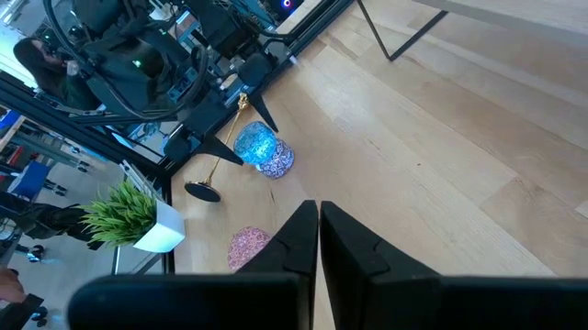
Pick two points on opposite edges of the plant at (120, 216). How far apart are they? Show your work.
Actual span ≈ 8.3 cm
Edge pixels: (109, 198), (135, 241)
Span in pixels = √((135 - 109)² + (241 - 198)²) = 50 px
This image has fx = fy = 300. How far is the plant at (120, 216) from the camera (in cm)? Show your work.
Depth = focal length · actual span / span in pixels = 300 · 8.3 / 50 = 49.8 cm
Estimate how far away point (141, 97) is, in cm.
31.5
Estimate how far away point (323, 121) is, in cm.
48.0
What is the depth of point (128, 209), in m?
0.482
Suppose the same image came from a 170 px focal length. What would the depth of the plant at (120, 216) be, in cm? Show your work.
Depth = focal length · actual span / span in pixels = 170 · 8.3 / 50 = 28.2 cm
